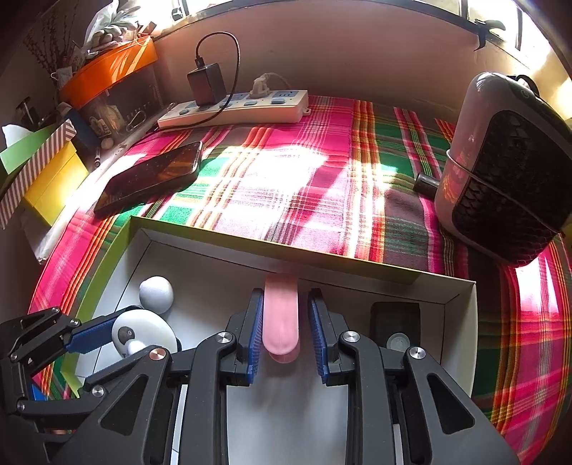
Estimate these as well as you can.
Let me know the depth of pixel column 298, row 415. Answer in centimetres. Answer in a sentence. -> Measured from the camera, pixel column 298, row 415 is 9.2cm away.
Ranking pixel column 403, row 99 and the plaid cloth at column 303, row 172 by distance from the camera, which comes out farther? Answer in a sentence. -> Between pixel column 403, row 99 and the plaid cloth at column 303, row 172, the greater distance from the camera belongs to pixel column 403, row 99.
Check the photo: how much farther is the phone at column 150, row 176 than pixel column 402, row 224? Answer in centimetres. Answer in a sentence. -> The difference in camera distance, the phone at column 150, row 176 minus pixel column 402, row 224, is 6.4cm.
